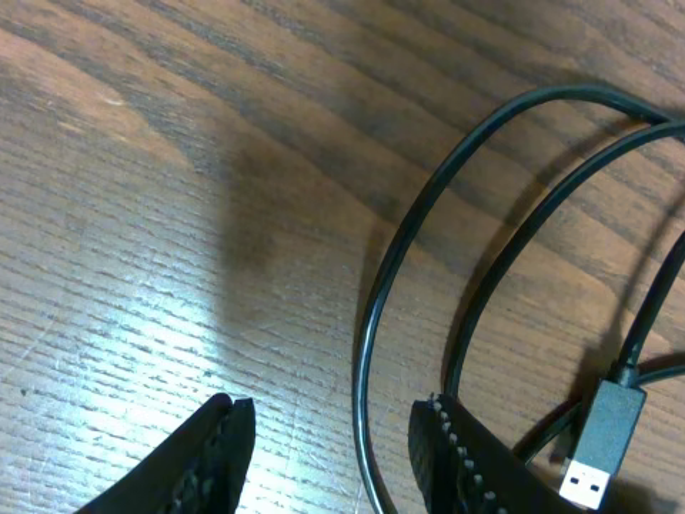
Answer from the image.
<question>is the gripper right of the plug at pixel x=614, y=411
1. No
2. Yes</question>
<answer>1. No</answer>
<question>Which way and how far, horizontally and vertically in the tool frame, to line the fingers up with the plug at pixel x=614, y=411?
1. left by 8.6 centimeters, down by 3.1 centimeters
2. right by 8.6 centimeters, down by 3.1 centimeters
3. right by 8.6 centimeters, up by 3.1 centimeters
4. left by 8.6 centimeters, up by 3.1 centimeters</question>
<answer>2. right by 8.6 centimeters, down by 3.1 centimeters</answer>
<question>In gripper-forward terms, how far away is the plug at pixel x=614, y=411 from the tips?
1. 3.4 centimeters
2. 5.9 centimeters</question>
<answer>1. 3.4 centimeters</answer>
